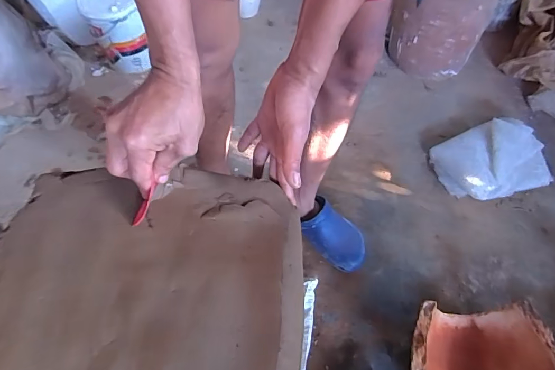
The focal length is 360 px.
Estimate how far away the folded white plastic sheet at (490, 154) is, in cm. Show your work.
Endpoints: (436, 175), (543, 145)
Physical size ≈ 31.5 cm
Size in pixels = sqrt((543 - 436)^2 + (175 - 145)^2) = 111 px
Depth = focal length * physical size / size in pixels = 360 * 31.5 / 111 = 102.2 cm
